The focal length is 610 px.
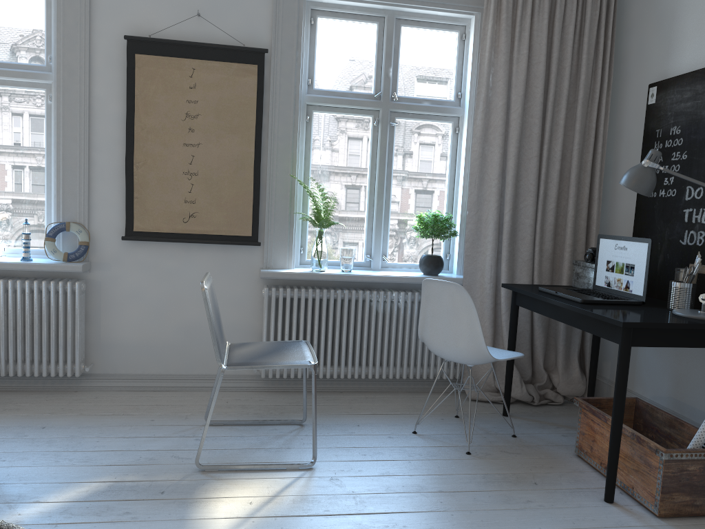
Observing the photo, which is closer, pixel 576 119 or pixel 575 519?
pixel 575 519

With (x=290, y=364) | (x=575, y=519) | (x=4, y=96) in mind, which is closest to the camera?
(x=575, y=519)

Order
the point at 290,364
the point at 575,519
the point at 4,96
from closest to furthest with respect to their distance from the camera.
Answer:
the point at 575,519 < the point at 290,364 < the point at 4,96

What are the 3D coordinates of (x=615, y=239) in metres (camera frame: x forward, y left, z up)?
(3.08, -1.33, 0.18)

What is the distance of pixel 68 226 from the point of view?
11.2 feet

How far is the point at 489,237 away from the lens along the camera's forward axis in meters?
3.63

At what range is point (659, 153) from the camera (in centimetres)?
269

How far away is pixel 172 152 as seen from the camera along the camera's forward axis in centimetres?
349

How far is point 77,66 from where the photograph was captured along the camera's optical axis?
3377mm

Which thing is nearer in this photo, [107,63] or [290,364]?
[290,364]

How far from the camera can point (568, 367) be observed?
371 cm

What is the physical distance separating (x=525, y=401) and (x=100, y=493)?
2.44 meters

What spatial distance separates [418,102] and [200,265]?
168 centimetres

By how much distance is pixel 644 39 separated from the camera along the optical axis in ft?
11.5

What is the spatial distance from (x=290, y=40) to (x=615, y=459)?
109 inches

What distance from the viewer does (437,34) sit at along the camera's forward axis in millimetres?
3827

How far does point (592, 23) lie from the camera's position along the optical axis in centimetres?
363

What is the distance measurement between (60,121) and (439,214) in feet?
7.29

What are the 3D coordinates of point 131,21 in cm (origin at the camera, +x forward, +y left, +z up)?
(341, 124, 142)

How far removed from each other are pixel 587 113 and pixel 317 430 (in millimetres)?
2458

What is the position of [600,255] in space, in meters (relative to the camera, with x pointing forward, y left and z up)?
(3.22, -1.30, 0.11)

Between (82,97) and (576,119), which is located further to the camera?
(576,119)

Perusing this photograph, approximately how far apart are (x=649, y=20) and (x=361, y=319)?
240 cm
